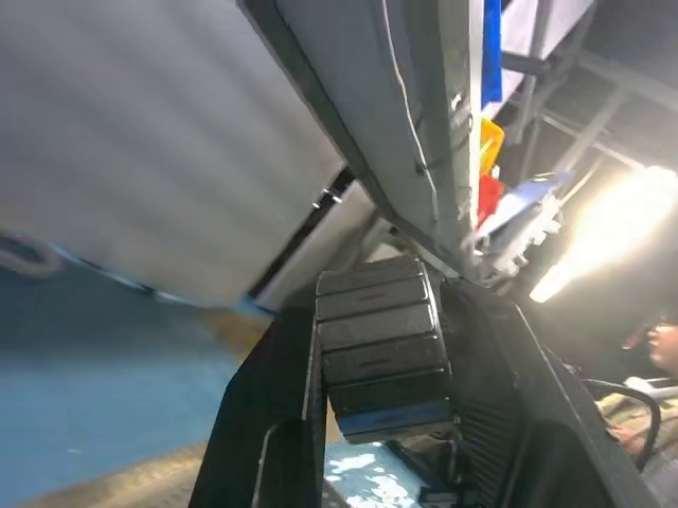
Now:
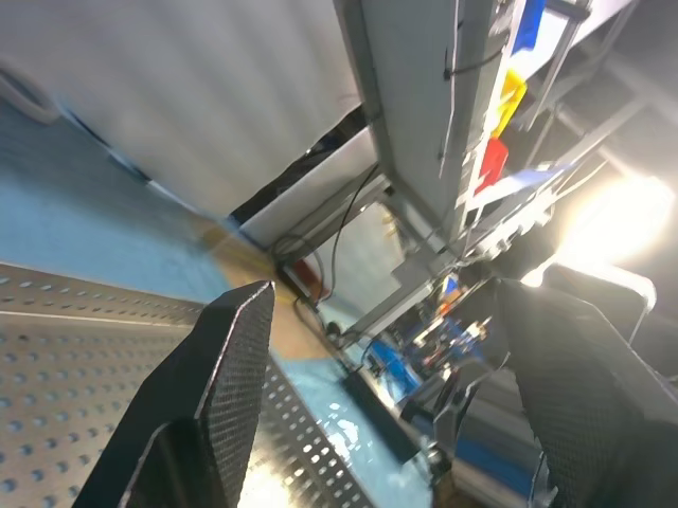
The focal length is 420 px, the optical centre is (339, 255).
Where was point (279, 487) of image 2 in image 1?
out of view
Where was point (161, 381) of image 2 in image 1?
on the gripper
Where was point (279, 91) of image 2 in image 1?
[264, 176]
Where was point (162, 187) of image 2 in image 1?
[168, 294]
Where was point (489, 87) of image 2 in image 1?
[465, 162]
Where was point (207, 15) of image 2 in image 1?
[179, 134]
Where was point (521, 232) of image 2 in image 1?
[534, 242]
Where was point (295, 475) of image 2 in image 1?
out of view
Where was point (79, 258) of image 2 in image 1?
[100, 427]
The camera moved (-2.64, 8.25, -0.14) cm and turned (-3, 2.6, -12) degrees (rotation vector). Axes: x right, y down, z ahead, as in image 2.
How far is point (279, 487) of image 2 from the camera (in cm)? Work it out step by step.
Same point in image 1: out of view, so can't triangulate
Estimated depth ≈ 38.5 cm
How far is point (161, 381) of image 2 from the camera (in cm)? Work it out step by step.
Same point in image 1: it moves with the camera, so can't triangulate
Estimated depth ≈ 6.5 cm
